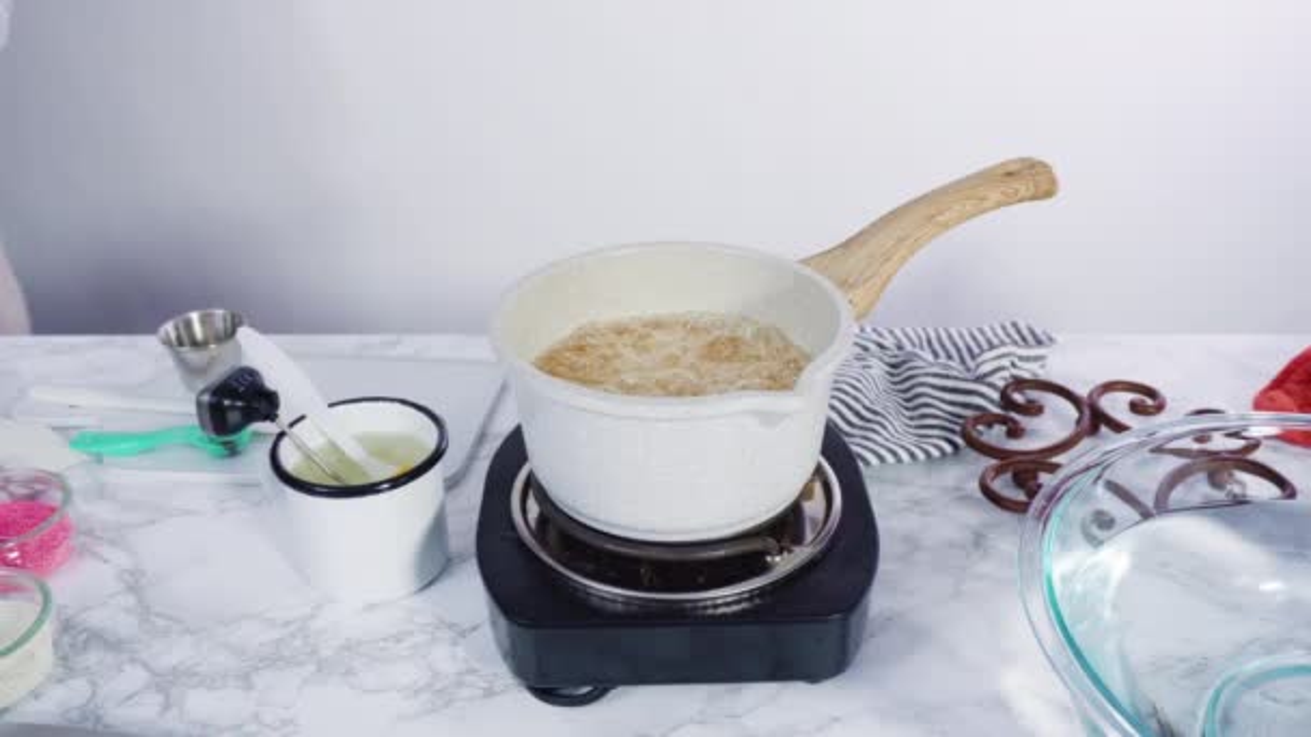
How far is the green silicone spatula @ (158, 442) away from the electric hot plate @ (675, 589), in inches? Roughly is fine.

My estimate is 15 in.

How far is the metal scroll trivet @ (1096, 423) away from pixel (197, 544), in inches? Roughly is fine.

My estimate is 22 in.

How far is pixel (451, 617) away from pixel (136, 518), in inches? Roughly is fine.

My estimate is 9 in.

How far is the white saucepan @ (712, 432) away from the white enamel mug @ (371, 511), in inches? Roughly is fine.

My estimate is 8 in.

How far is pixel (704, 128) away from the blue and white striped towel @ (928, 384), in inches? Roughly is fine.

My estimate is 17 in.

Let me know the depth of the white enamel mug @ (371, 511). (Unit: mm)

It's 854 mm away.

